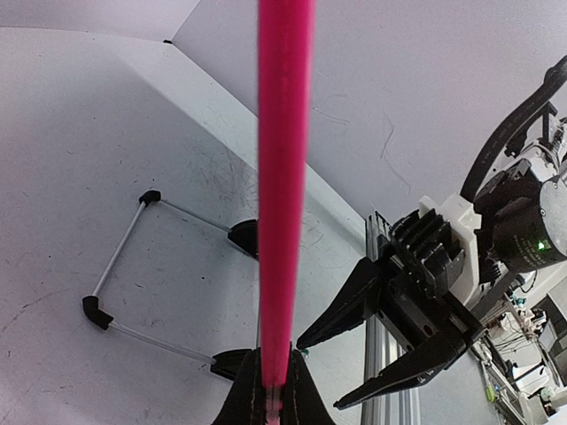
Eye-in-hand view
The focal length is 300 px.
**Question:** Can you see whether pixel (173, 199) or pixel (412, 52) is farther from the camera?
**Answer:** pixel (412, 52)

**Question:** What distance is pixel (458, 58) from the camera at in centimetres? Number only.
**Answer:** 58.6

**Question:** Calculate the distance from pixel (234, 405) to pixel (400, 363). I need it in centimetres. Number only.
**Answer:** 14.1

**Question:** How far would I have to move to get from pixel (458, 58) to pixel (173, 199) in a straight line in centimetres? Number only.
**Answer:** 71.6

